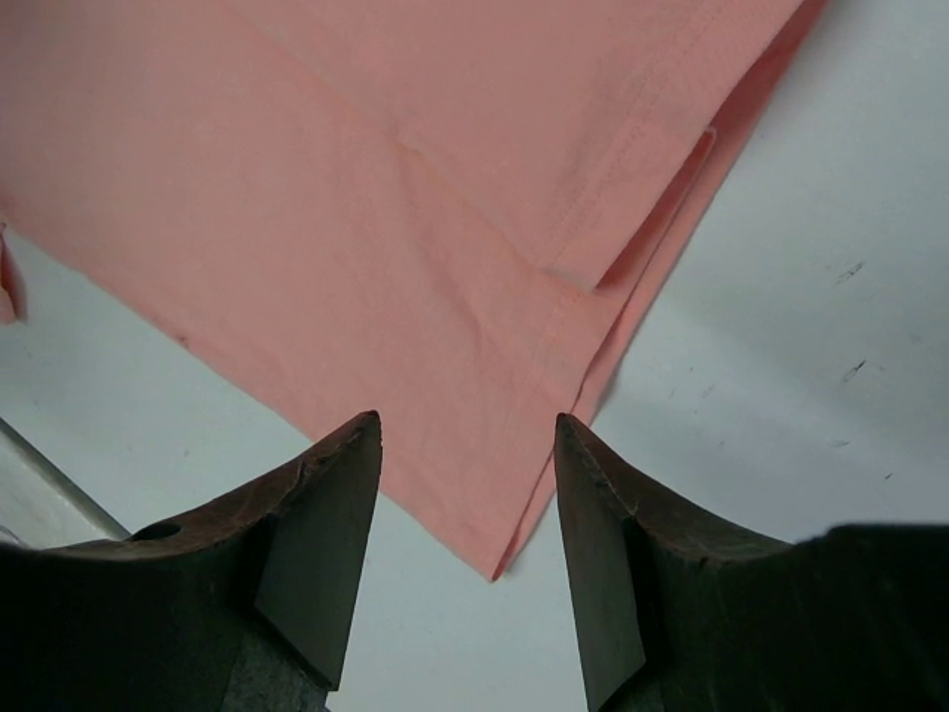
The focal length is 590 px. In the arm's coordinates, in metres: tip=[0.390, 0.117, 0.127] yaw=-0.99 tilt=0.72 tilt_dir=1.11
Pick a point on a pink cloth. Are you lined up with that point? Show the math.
Pink cloth: at (420, 211)
Where the gripper would land, going straight down: (581, 333)
Gap right in the image ~ -0.078 m
Gap up in the image ~ 0.049 m
Image right, in the arm's axes = (cos(yaw), sin(yaw)) = (cos(-0.99), sin(-0.99)) = (0.549, -0.836)
Image up, in the arm's axes = (-sin(yaw), cos(yaw)) = (0.836, 0.549)
Move = gap right * image right + gap up * image up = -0.078 * (0.549, -0.836) + 0.049 * (0.836, 0.549) = (-0.002, 0.092) m
Goal = tip + move = (0.390, 0.117) + (-0.002, 0.092) = (0.388, 0.209) m
Distance to move = sqrt((-0.002)**2 + 0.092**2) = 0.092 m
Lined up (within 0.02 m)? 0.092 >= 0.02, so no
